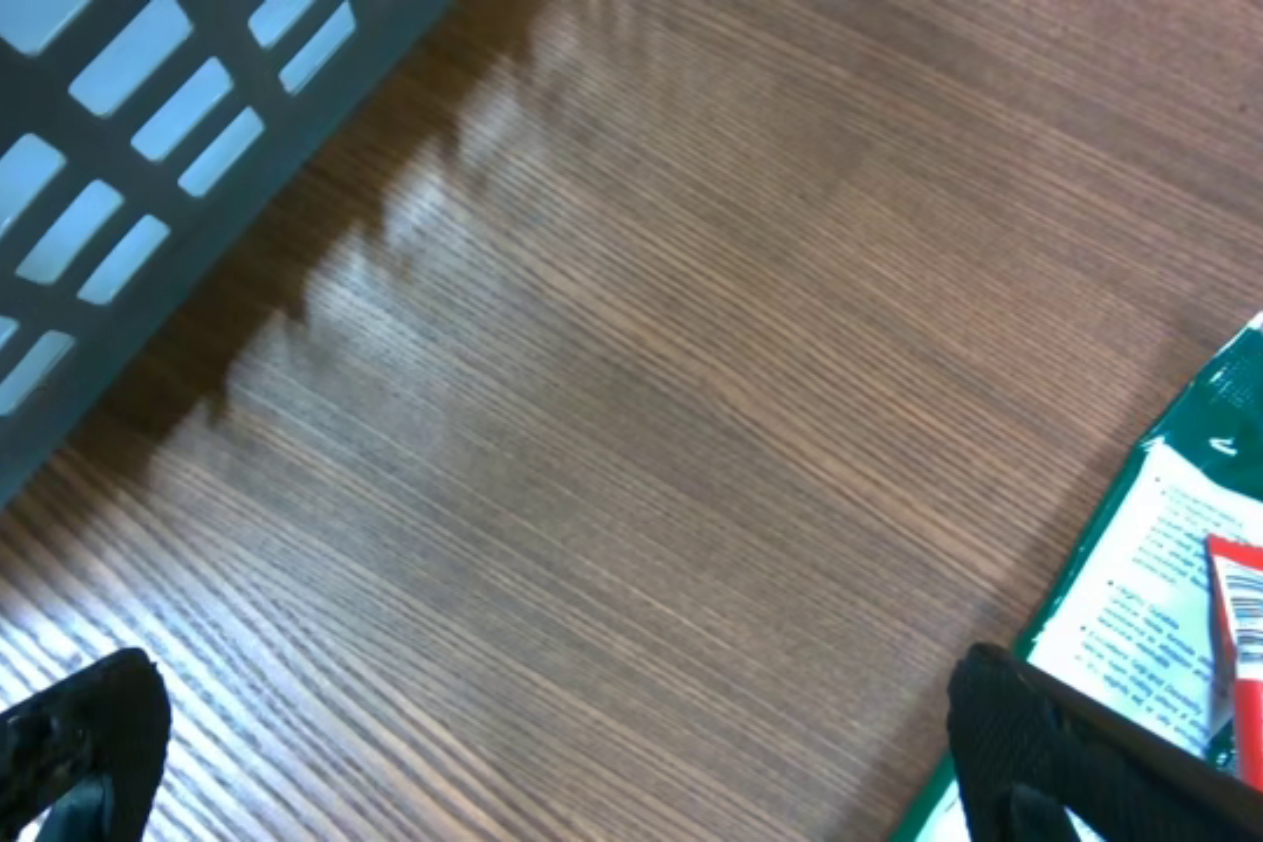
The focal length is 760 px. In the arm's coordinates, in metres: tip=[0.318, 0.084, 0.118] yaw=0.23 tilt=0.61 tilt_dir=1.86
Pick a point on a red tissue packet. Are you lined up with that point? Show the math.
Red tissue packet: at (1259, 576)
Where the gripper would land if lowered straight down: (577, 606)
Gap right in the picture: about 0.182 m
Gap up in the picture: about 0.012 m
Picture right, in the arm's axes = (cos(yaw), sin(yaw)) = (cos(0.23), sin(0.23)) = (0.974, 0.228)
Picture up, in the arm's axes = (-sin(yaw), cos(yaw)) = (-0.228, 0.974)
Move = gap right * picture right + gap up * picture up = 0.182 * (0.974, 0.228) + 0.012 * (-0.228, 0.974) = (0.175, 0.053) m
New position = tip + move = (0.318, 0.084) + (0.175, 0.053) = (0.493, 0.137) m
Distance to move = sqrt(0.175^2 + 0.053^2) = 0.183 m
Lined up (within 0.02 m)? 0.183 >= 0.02, so no
